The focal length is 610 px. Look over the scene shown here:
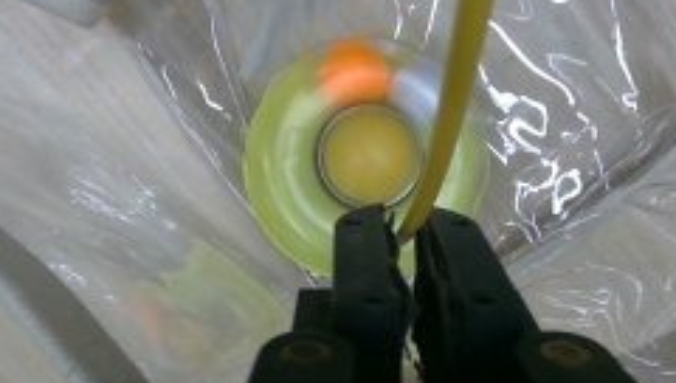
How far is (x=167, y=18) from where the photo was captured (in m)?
0.252

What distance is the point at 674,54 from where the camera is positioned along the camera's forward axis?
0.852 ft

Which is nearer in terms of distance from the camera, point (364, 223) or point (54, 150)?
point (364, 223)

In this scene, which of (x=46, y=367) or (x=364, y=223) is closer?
(x=364, y=223)

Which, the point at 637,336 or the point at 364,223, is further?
the point at 637,336

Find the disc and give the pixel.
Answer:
[367, 156]

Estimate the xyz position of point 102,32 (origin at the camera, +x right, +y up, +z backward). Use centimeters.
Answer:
(-9.5, 6.4, -25.2)

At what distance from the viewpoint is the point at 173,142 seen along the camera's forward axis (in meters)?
0.260

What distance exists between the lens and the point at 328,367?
68 mm

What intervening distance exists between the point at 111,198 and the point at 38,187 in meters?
0.031

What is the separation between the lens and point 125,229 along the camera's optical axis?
0.870 feet

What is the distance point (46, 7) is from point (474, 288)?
0.768 ft

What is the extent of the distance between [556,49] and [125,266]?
20.7 cm

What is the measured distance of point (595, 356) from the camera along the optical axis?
69 mm

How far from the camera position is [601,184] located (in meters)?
0.262

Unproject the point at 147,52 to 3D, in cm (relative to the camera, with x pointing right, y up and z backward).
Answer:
(-7.7, 5.7, -25.4)

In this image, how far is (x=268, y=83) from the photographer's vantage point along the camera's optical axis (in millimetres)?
257

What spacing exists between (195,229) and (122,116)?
0.056 meters

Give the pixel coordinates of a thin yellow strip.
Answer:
[466,35]
